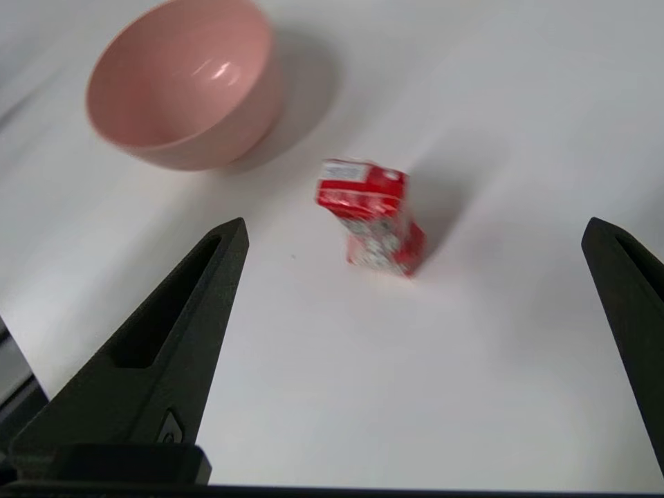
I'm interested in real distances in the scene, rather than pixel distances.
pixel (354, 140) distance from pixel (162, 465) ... 32.4cm
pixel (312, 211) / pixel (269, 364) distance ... 11.7cm
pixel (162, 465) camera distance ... 6.5cm
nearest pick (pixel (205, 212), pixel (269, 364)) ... pixel (269, 364)
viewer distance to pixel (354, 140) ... 36.4cm
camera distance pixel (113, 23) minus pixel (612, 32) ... 19.2cm
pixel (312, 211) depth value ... 34.6cm
